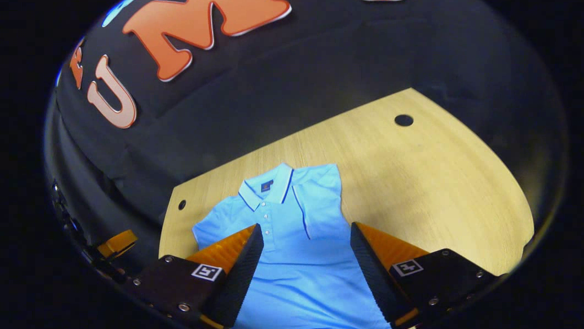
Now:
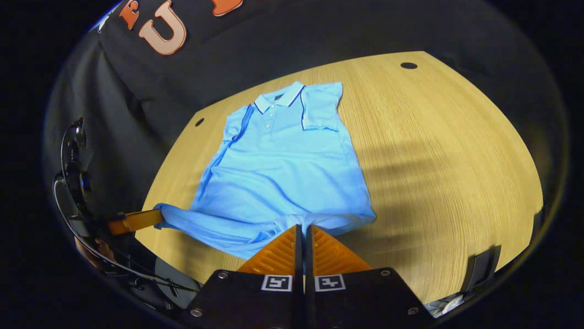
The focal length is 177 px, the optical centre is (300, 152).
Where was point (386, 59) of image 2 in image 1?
[375, 113]
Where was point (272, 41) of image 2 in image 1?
[240, 110]
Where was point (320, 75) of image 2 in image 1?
[305, 146]
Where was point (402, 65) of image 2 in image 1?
[396, 120]
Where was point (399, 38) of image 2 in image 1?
[388, 82]
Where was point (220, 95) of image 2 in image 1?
[194, 169]
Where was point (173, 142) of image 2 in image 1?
[159, 217]
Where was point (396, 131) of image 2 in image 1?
[408, 230]
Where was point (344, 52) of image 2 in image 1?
[327, 110]
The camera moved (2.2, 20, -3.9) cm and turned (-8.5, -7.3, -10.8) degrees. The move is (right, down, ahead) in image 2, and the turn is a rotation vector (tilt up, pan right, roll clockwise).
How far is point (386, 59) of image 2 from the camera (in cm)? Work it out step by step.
In image 1: (375, 113)
Lens distortion: too large to triangulate
Depth ≈ 46.3 cm
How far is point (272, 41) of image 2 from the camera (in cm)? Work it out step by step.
In image 1: (240, 110)
Lens distortion: too large to triangulate
Depth ≈ 47.0 cm
